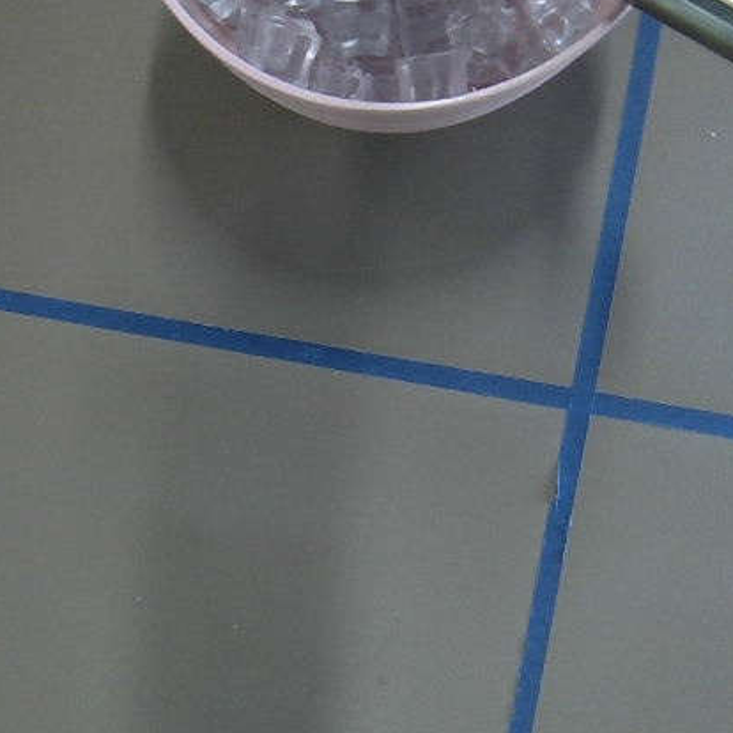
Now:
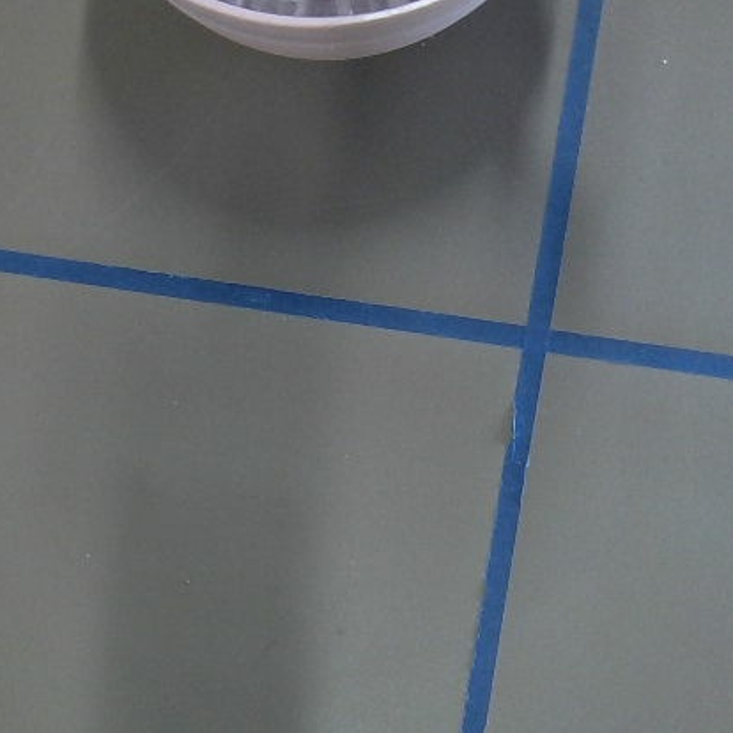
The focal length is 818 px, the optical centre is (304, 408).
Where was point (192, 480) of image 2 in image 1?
[240, 529]
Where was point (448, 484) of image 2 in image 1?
[492, 540]
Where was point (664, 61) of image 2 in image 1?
[712, 133]
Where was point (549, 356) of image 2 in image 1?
[593, 418]
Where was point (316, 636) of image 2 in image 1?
[358, 685]
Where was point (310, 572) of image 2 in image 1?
[354, 622]
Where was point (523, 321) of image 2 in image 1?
[568, 383]
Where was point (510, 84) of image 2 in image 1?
[560, 152]
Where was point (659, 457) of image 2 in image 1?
[700, 520]
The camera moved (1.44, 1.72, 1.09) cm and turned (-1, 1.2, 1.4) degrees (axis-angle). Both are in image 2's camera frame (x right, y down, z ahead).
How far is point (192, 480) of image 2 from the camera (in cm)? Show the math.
Same point in image 1: (240, 529)
Lens distortion: small
Corrected for the turn = (240, 529) rotated by (1, -1.2, -1.4) degrees = (226, 516)
Shift in y = 516 - 480 = 36 px
Pixels from centre = 516 - 408 = 108 px
Depth = (focal length * move down - pixels from centre * move ahead) / shift = (818 * 1.72 - 108 * 1.09) / 36 = (1406.96 - 117.72) / 36 = 1289.24 / 36 = 35.8 cm
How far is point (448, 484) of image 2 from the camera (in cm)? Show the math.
Same point in image 1: (492, 540)
Lens distortion: small
Corrected for the turn = (492, 540) rotated by (1, -1.2, -1.4) degrees = (477, 520)
Shift in y = 520 - 484 = 36 px
Pixels from centre = 520 - 408 = 112 px
Depth = (focal length * move down - pixels from centre * move ahead) / shift = (818 * 1.72 - 112 * 1.09) / 36 = (1406.96 - 122.08) / 36 = 1284.88 / 36 = 35.7 cm
